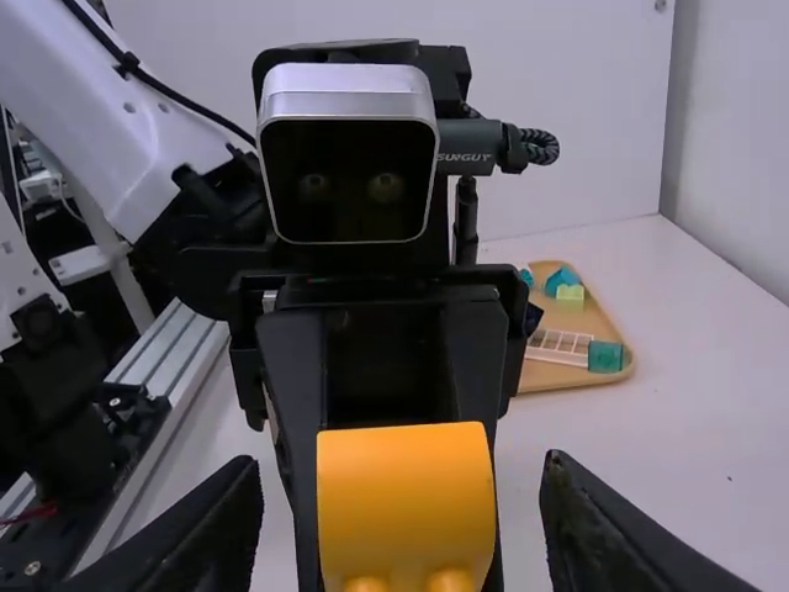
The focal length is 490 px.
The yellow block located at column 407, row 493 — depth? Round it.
About 8 centimeters
